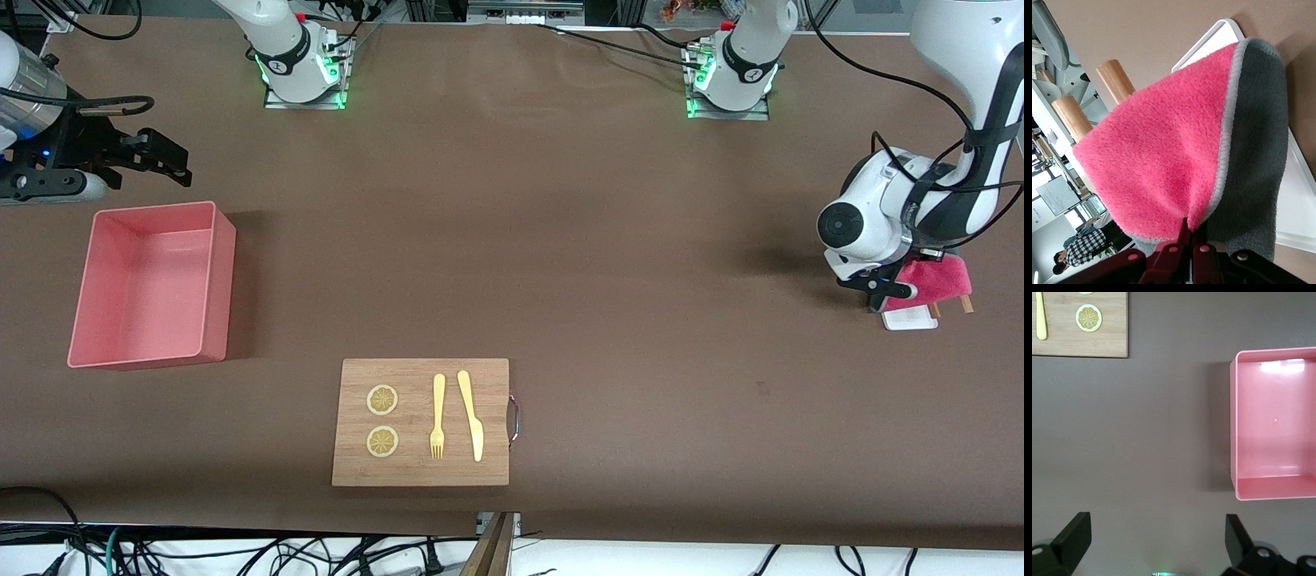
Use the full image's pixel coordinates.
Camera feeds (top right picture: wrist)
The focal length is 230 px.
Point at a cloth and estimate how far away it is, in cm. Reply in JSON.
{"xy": [1160, 159], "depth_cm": 14.1}
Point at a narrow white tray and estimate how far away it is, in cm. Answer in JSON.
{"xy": [1307, 219], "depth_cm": 23.0}
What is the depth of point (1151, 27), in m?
0.26
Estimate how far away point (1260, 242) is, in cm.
15.3
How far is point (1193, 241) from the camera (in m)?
0.13
